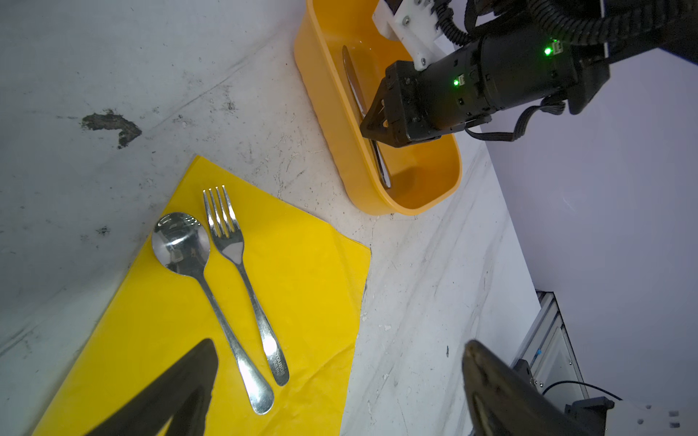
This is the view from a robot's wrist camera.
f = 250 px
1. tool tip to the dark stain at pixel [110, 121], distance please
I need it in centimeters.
22.4 cm
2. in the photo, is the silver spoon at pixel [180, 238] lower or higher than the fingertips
higher
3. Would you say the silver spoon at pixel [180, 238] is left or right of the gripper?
left
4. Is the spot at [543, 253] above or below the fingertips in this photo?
above
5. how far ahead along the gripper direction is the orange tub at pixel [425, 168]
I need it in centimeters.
27.7 cm
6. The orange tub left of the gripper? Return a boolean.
false
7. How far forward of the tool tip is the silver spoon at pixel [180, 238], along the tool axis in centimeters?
9.1 cm
